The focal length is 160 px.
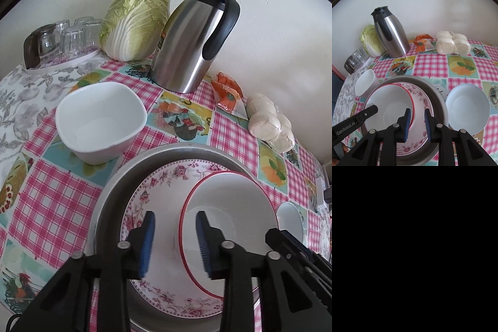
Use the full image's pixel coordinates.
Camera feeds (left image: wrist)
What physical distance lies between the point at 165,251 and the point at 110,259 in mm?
99

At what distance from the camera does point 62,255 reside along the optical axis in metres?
0.137

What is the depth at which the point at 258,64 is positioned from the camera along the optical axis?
0.345m

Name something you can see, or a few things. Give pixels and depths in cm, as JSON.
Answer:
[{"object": "square white bowl", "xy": [101, 123], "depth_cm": 22.8}, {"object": "flowered plate", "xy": [159, 184], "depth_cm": 16.8}, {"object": "metal pan", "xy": [116, 186], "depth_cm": 13.9}, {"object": "red-rimmed bowl", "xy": [228, 220], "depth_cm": 16.7}, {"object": "table", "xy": [54, 194], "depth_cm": 16.7}]

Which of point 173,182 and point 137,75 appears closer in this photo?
point 173,182

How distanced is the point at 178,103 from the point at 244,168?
18.9 centimetres

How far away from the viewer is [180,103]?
0.305 meters

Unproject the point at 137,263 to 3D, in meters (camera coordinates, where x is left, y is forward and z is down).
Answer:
(0.015, 0.066, 0.048)

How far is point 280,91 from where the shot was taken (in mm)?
380

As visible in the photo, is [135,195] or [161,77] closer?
[135,195]

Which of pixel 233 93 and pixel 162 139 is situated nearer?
pixel 162 139

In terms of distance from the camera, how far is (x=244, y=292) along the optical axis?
0.040 meters

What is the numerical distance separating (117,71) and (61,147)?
22.2 centimetres

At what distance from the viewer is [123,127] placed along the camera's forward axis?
0.228 m

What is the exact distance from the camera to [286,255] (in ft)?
0.296

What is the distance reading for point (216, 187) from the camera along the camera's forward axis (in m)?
0.144

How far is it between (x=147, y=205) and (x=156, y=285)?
0.277 ft

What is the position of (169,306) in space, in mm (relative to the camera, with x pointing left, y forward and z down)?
(-1, 103, 131)
